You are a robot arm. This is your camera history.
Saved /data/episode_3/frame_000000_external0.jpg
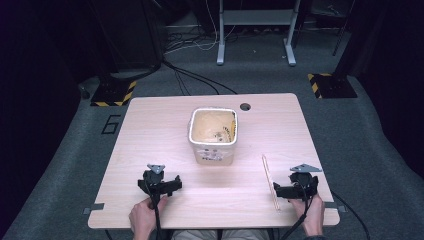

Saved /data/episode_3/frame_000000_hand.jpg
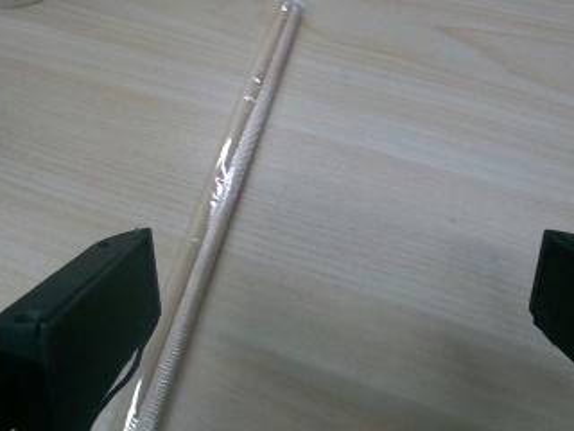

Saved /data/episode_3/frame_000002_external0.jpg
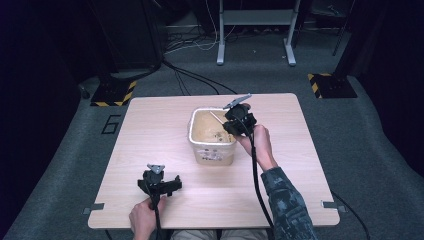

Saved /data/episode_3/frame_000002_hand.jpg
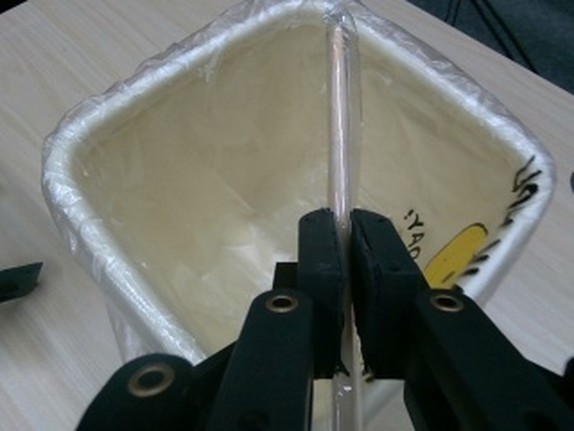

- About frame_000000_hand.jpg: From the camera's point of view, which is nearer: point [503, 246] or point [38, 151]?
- point [503, 246]
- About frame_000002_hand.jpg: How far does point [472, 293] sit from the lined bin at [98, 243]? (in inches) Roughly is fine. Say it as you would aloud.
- five inches
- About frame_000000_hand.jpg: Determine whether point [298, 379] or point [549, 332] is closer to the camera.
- point [549, 332]
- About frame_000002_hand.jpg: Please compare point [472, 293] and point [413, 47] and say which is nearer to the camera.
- point [472, 293]
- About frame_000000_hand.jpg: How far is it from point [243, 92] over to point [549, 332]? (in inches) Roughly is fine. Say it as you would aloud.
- five inches
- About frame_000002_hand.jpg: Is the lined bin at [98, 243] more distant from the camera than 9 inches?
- no
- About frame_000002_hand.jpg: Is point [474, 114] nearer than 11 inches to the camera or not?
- yes
